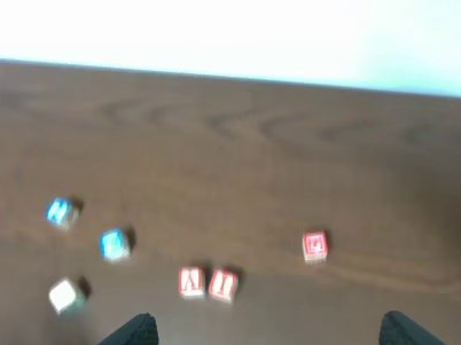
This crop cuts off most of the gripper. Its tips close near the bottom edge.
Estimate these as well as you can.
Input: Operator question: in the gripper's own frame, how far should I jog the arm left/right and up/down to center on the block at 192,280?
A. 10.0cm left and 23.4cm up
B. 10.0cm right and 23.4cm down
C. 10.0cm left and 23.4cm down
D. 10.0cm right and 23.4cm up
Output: C
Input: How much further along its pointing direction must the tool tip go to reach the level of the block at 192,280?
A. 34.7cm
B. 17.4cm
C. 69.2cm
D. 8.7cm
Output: A
